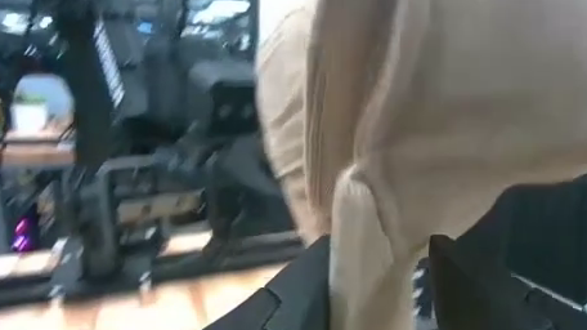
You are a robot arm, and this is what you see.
the cap located at [370, 268] L-R distance from jaws: left by 6 millimetres
alignment offset from the tool axis to the tan cloth located at [475, 63]: right by 17 millimetres, up by 49 millimetres
